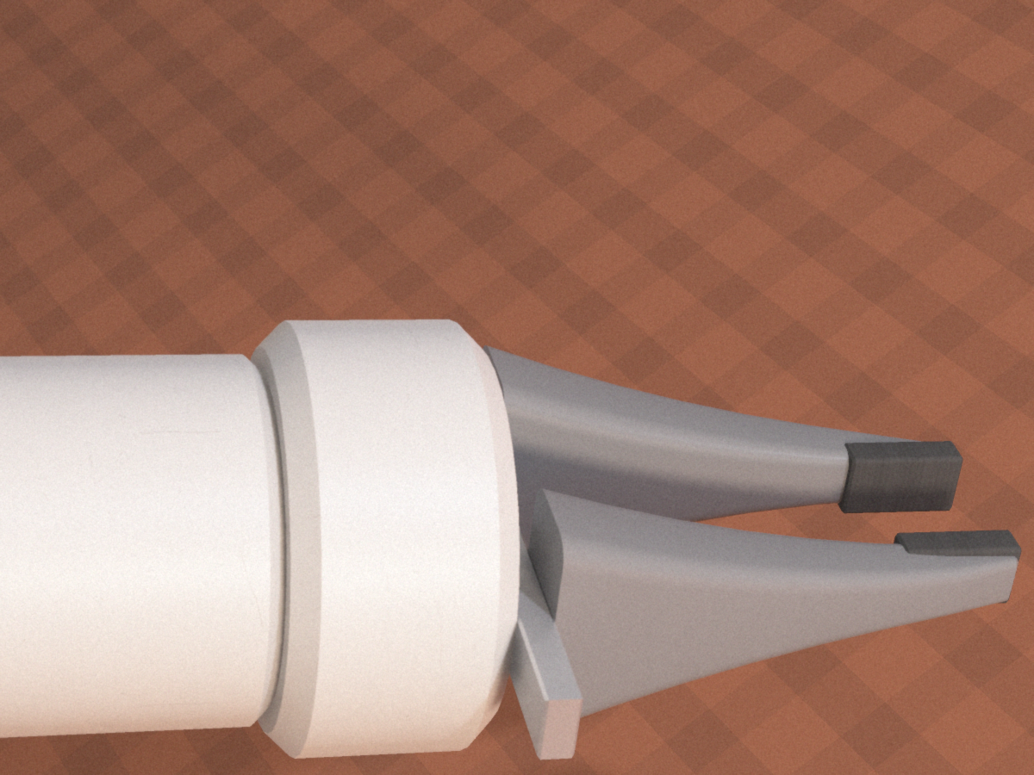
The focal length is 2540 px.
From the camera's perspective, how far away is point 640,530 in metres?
0.412

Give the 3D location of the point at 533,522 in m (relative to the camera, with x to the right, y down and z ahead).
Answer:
(0.003, 0.022, 0.416)

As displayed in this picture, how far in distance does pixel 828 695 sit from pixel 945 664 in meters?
0.027

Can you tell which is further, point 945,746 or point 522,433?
point 945,746

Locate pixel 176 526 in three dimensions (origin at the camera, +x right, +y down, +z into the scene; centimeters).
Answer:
(-5.2, 2.1, 39.0)

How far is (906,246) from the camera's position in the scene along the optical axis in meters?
0.658

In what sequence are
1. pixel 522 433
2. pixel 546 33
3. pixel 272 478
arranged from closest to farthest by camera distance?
pixel 272 478 → pixel 522 433 → pixel 546 33

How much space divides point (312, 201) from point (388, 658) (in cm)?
39.2

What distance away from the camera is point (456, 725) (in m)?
0.410

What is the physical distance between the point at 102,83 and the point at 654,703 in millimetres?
379

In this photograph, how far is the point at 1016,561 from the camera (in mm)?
436

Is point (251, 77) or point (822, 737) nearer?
point (822, 737)

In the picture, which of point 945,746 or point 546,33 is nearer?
point 945,746

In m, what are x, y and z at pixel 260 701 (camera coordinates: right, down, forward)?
(-0.041, 0.050, 0.405)

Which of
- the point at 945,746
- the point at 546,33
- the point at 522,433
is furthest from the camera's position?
the point at 546,33

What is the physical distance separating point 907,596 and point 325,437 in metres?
0.105

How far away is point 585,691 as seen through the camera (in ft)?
1.356

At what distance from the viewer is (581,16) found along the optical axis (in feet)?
2.585

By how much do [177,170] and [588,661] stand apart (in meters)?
0.435

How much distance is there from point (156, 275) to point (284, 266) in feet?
0.153

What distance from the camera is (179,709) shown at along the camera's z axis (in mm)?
403

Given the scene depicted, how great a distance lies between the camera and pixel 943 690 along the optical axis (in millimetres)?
553

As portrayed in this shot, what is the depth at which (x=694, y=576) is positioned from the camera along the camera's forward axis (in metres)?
0.409
